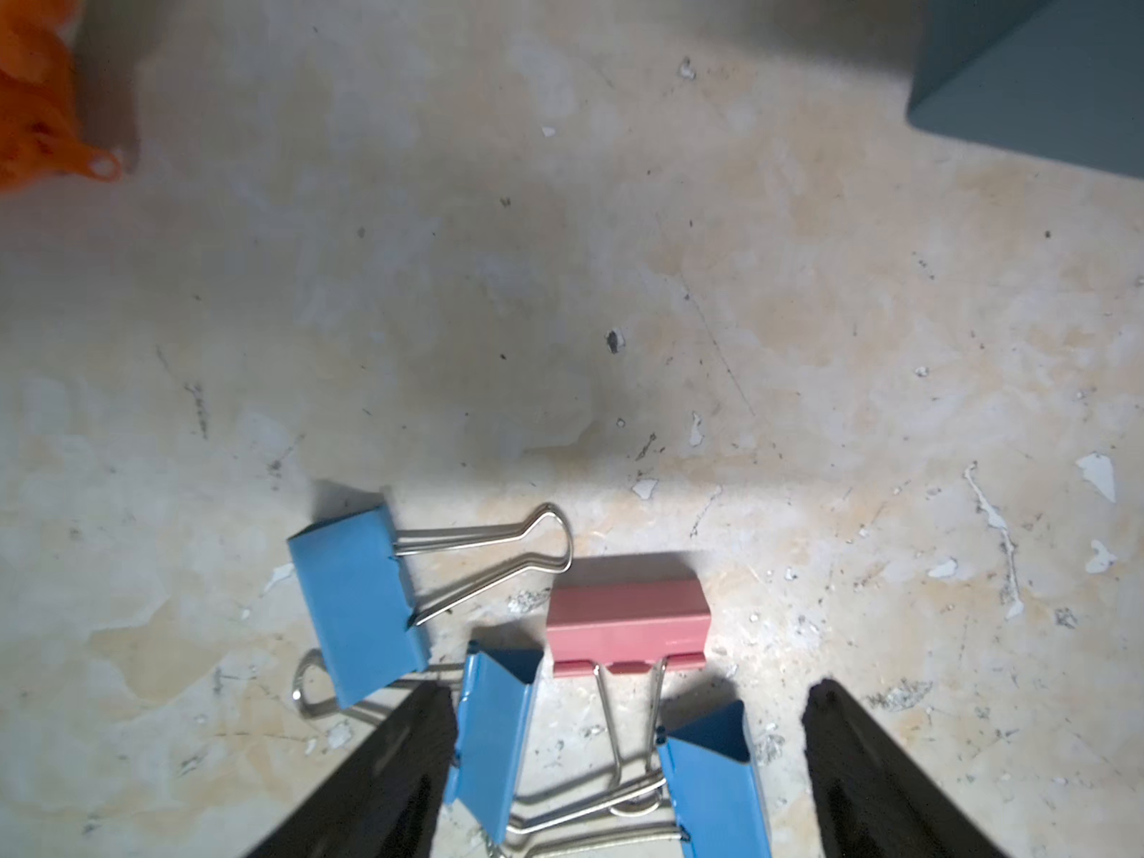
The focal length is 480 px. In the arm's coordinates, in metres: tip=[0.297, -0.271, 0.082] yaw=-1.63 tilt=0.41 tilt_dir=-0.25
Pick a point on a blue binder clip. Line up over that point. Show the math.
Blue binder clip: pixel (347, 552)
Where the gripper would land: (623, 578)
Offset right in the image ≈ -0.083 m
Offset up in the image ≈ 0.014 m
Image right, in the arm's axes = (cos(yaw), sin(yaw)) = (cos(-1.63), sin(-1.63)) = (-0.059, -0.998)
Image up, in the arm's axes = (-sin(yaw), cos(yaw)) = (0.998, -0.059)
Move = offset right × image right + offset up × image up = -0.083 × (-0.059, -0.998) + 0.014 × (0.998, -0.059) = (0.019, 0.082) m
Target = tip + move = (0.297, -0.271) + (0.019, 0.082) = (0.316, -0.189) m
Distance to move = √(0.019² + 0.082²) = 0.084 m
Lined up to begin with (within 0.02 m)? 0.084 ≥ 0.02, so no
